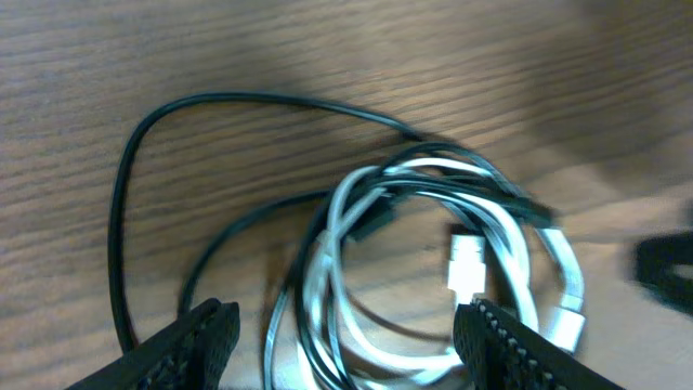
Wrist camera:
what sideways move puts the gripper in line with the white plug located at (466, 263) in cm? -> For the white plug located at (466, 263): 5.7cm to the right.
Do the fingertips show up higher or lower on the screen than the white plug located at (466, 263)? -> In the photo, the fingertips appear lower than the white plug located at (466, 263).
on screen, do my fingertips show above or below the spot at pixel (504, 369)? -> The fingertips appear above the spot at pixel (504, 369) in the camera image.
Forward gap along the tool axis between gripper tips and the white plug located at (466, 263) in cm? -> Approximately 6.8cm.
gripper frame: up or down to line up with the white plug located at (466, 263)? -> In the end effector's frame, the vertical direction toward the white plug located at (466, 263) is down.
